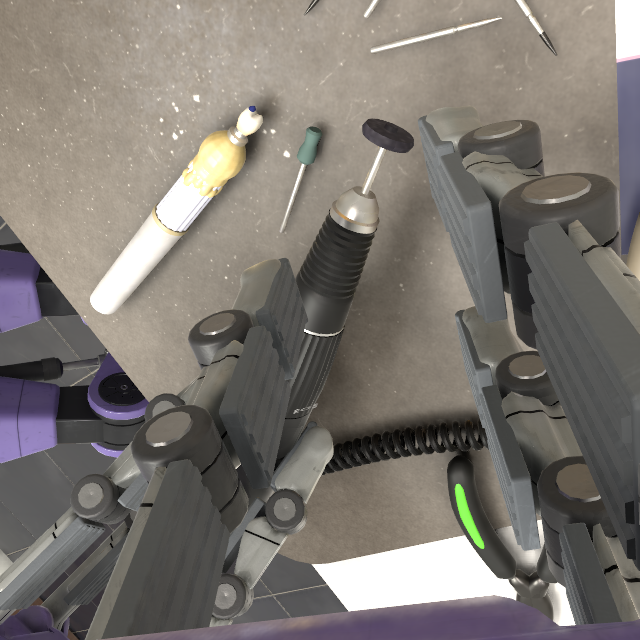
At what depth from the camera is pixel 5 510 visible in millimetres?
2047

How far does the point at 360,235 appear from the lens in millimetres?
180

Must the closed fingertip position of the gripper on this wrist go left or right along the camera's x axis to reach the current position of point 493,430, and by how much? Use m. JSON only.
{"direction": "right", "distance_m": 0.024}

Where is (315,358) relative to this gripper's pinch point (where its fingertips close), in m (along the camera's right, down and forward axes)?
(-0.014, 0.016, 0.058)

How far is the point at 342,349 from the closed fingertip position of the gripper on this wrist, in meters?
0.13

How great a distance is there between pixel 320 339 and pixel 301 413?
3.5 cm

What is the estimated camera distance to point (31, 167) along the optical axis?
0.29 m

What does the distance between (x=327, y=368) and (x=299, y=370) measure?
12 mm

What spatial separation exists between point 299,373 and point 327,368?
0.01 metres

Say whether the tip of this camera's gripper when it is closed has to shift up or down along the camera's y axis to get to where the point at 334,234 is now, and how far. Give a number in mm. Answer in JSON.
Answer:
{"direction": "up", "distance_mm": 23}

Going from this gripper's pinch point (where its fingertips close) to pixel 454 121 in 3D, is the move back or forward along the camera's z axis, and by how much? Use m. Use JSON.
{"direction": "back", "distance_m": 0.020}

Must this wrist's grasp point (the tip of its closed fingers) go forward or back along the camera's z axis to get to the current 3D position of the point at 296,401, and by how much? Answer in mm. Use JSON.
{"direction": "forward", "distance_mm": 68}

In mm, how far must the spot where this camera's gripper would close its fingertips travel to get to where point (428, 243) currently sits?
101

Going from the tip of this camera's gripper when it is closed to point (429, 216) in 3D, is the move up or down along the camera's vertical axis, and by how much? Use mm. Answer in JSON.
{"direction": "up", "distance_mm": 37}

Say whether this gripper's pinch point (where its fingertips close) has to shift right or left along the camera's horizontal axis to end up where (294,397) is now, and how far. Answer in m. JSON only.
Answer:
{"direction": "left", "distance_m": 0.021}

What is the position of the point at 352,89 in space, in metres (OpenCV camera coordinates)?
(0.012, -0.085, 0.221)

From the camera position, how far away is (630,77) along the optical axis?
18.9 centimetres

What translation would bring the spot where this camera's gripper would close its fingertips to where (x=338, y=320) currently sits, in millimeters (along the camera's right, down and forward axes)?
(-6, 3, 52)

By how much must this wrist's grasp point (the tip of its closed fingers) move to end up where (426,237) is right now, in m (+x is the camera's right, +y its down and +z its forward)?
(0.030, -0.030, 0.091)

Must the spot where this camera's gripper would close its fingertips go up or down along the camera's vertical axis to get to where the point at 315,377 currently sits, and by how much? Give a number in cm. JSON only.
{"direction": "down", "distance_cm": 2.3}
